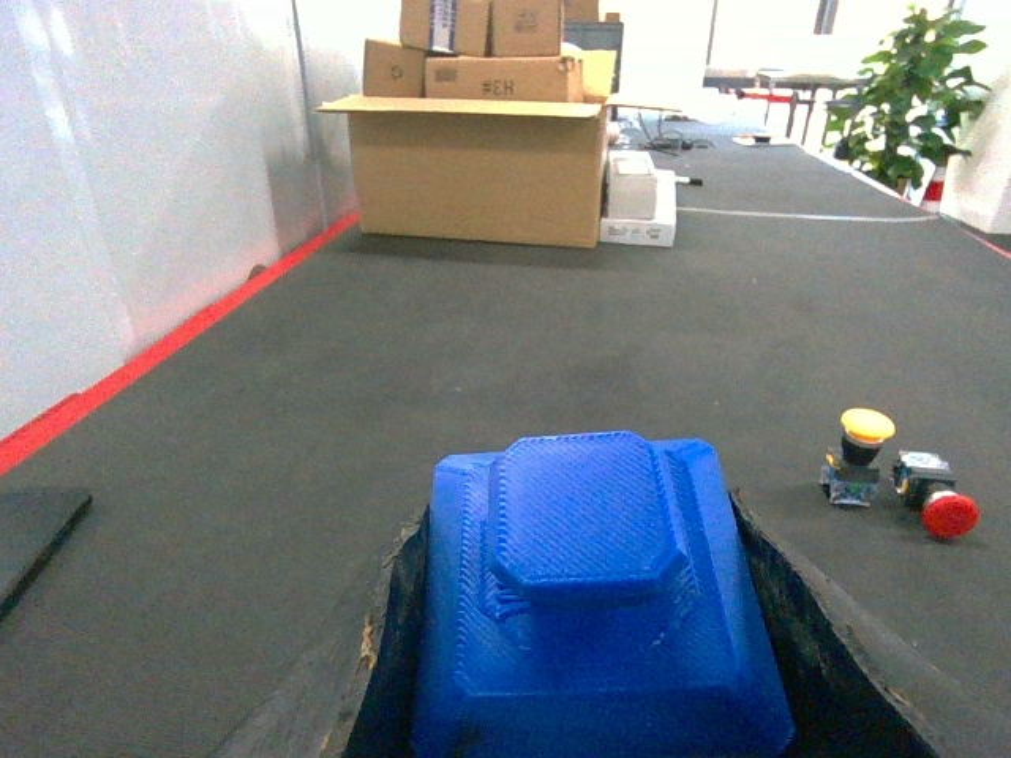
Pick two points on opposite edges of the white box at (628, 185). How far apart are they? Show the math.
True size ≈ 8.6 cm
Edge pixels: (608, 185), (656, 185)
Apparent size = 656 - 608 = 48 px
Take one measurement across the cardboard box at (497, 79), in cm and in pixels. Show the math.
True size ≈ 27.3 cm
Edge pixels: (425, 79), (582, 79)
Apparent size = 582 - 425 = 157 px
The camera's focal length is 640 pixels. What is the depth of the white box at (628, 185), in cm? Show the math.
Distance from the camera = focal length * true size / apparent size = 640 * 8.6 / 48 = 114.7 cm
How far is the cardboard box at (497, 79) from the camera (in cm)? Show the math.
Distance from the camera = focal length * true size / apparent size = 640 * 27.3 / 157 = 111.3 cm
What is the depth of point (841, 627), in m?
0.07
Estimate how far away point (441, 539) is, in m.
0.09
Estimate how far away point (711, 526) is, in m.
0.09
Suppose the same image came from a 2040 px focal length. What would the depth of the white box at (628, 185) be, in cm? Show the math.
Distance from the camera = focal length * true size / apparent size = 2040 * 8.6 / 48 = 365.5 cm
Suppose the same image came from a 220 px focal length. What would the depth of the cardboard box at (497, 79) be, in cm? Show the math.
Distance from the camera = focal length * true size / apparent size = 220 * 27.3 / 157 = 38.3 cm
